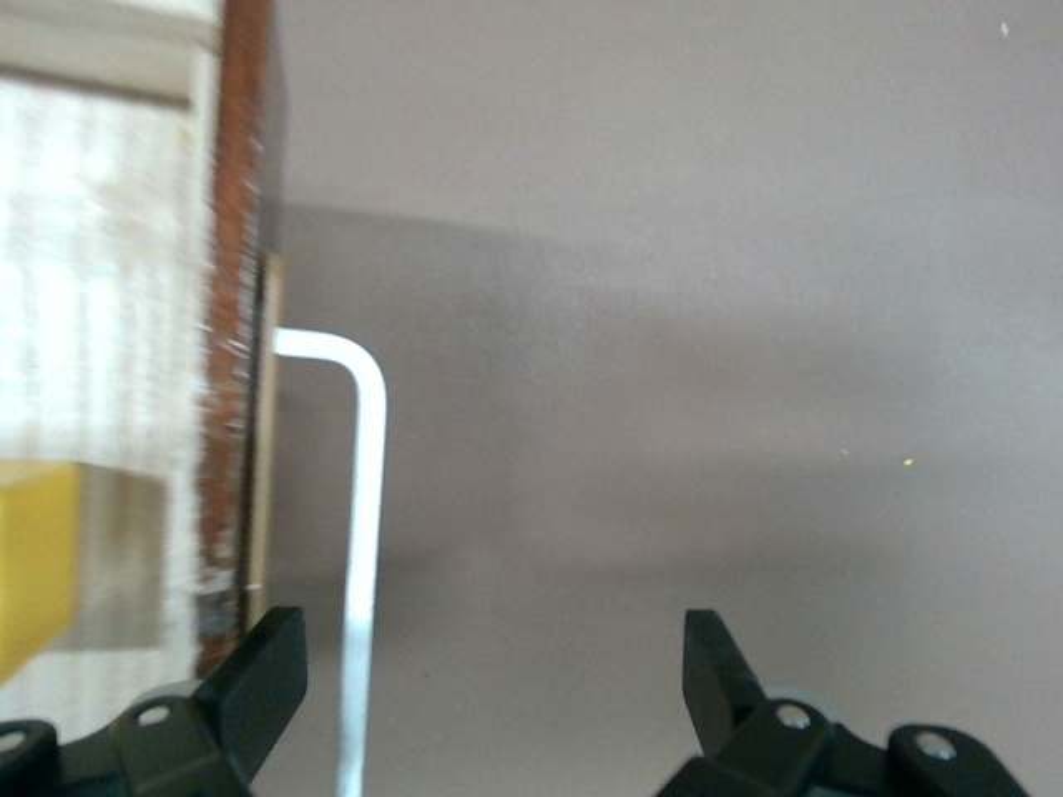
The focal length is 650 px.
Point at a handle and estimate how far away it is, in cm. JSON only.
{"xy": [361, 497], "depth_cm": 31.9}
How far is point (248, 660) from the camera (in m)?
0.125
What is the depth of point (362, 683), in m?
0.322
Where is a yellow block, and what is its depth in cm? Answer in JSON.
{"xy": [35, 567], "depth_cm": 20.1}
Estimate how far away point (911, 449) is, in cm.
39.6
